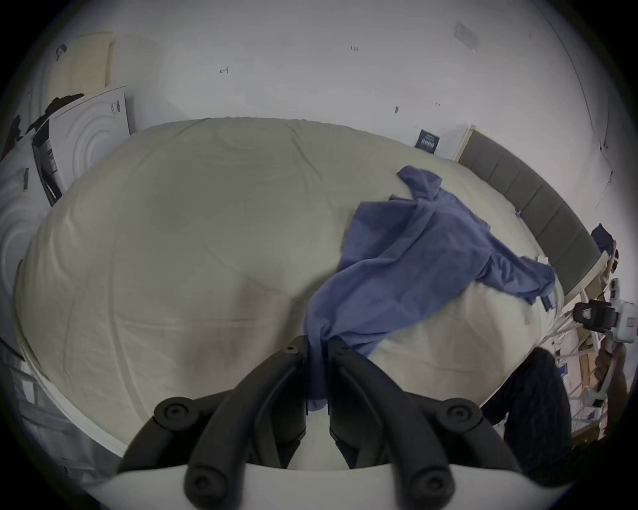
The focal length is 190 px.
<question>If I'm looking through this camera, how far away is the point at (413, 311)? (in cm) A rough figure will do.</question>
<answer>The depth is 19 cm.</answer>
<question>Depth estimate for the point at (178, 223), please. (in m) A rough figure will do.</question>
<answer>About 0.22 m from the camera.</answer>
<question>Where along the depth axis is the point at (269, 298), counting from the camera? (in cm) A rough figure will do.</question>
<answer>The point at (269, 298) sits about 18 cm away.</answer>
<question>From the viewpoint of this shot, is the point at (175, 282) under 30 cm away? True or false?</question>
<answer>true</answer>
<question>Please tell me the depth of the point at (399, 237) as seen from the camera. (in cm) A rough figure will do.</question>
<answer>Its depth is about 24 cm.</answer>
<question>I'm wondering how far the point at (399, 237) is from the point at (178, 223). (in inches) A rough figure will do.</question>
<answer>roughly 12 in</answer>
